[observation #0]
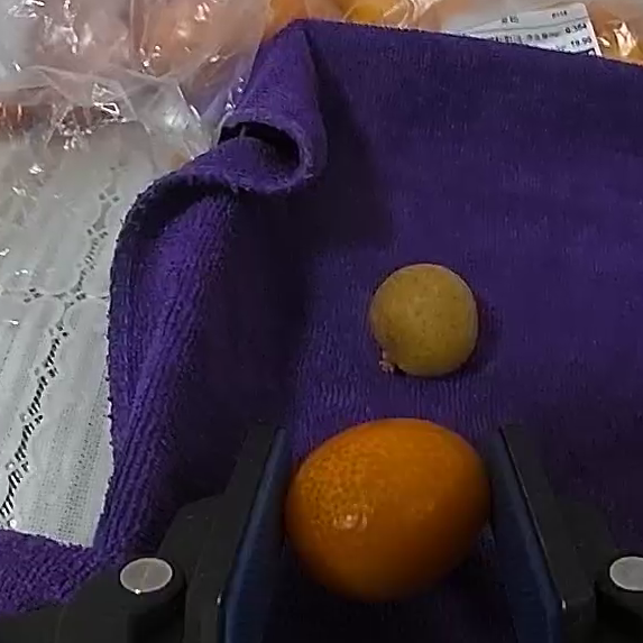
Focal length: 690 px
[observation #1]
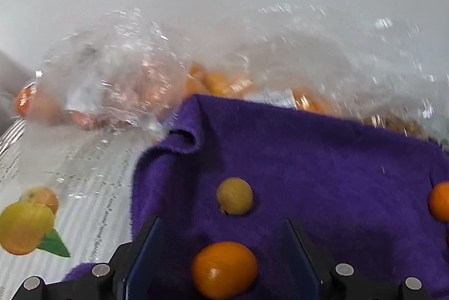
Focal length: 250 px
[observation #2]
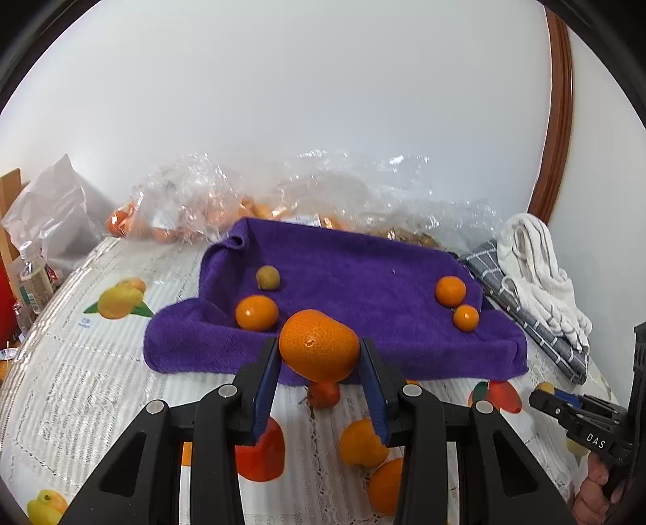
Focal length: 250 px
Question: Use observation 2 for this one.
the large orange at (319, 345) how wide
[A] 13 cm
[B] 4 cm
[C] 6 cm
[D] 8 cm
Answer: B

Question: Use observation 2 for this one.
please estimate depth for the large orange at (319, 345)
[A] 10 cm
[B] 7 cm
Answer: A

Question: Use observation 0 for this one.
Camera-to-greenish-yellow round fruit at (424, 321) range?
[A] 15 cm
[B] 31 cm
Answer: A

